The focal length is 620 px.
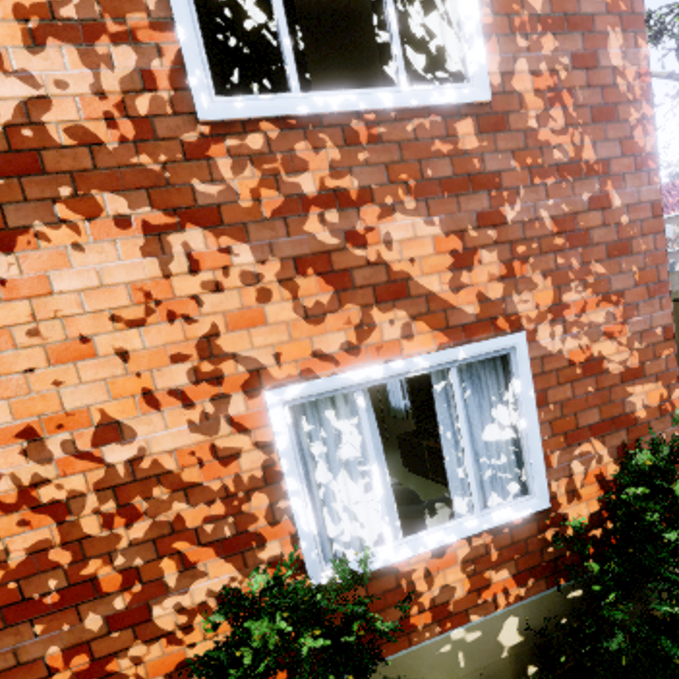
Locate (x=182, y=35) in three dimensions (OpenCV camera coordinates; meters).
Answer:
(-0.85, -1.66, 3.94)

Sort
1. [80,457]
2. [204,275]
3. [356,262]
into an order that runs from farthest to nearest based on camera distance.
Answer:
[356,262] → [204,275] → [80,457]

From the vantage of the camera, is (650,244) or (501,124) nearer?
(501,124)

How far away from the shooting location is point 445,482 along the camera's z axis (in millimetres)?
7916

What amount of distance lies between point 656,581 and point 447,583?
5.00 feet

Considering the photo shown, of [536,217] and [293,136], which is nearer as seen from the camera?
[293,136]

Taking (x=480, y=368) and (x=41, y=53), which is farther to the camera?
(x=480, y=368)

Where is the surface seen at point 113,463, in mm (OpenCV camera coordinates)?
(-1325, 754, 3722)

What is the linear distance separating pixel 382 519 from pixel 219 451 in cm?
123

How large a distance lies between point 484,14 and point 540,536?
12.4 ft

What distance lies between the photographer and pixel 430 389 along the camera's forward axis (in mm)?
8145

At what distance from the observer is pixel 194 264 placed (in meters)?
3.92

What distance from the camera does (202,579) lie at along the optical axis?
384 cm

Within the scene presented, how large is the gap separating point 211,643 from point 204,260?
2.42 metres

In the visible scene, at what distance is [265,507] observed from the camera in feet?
13.1

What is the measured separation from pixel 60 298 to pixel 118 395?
0.60 metres

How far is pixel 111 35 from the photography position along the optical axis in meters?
3.85

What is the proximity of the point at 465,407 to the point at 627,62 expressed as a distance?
9.54ft

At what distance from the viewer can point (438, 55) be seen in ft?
15.3

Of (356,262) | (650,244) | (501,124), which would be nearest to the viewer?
(356,262)

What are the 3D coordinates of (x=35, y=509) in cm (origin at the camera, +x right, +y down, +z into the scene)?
(-172, 99, 359)

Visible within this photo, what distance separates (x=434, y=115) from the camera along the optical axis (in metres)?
4.45

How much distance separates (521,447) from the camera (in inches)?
188
